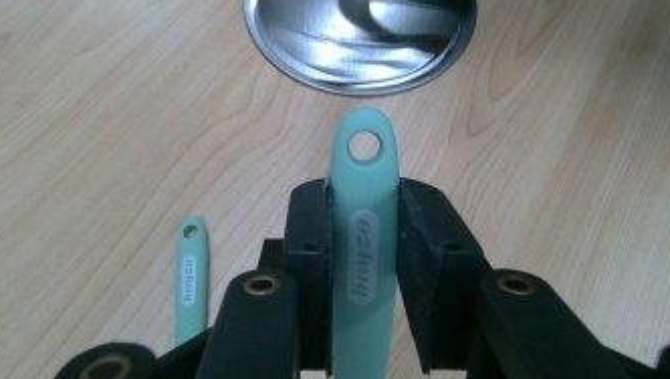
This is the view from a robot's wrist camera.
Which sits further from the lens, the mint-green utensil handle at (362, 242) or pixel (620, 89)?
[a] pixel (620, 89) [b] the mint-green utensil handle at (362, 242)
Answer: [a] pixel (620, 89)
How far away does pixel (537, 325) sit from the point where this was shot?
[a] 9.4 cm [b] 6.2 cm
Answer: [b] 6.2 cm
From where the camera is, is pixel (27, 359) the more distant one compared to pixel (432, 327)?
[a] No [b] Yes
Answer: [b] Yes
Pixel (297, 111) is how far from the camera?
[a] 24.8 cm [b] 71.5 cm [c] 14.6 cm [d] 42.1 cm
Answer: [a] 24.8 cm
